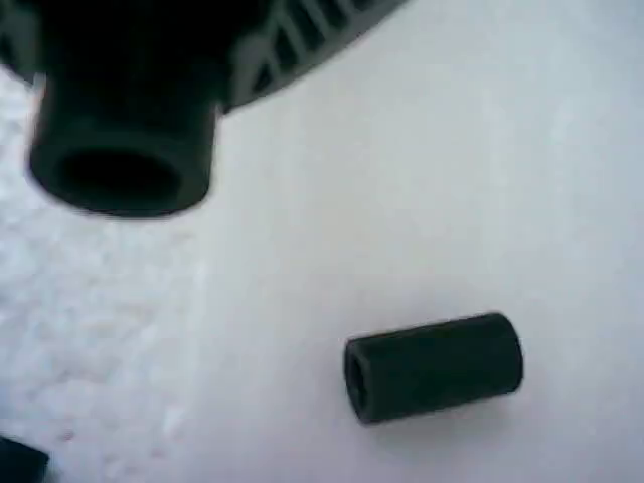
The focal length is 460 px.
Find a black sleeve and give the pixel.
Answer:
[121,151]

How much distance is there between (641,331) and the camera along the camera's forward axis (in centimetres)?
23.5
